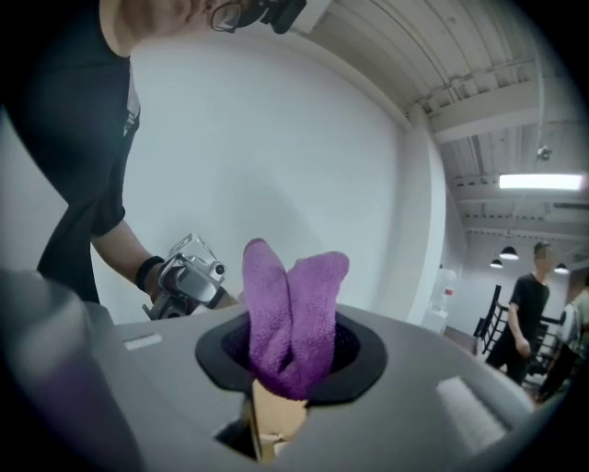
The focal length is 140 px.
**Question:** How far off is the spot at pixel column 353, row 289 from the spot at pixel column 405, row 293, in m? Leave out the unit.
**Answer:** 0.439

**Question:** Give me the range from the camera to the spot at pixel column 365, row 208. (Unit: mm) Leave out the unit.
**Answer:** 853

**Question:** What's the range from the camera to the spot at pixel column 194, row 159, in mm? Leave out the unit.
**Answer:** 482

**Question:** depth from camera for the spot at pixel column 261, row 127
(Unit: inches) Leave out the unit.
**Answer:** 22.8

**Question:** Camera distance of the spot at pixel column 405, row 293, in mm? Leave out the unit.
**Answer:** 838

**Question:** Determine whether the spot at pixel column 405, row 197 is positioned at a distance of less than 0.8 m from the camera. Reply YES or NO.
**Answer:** NO

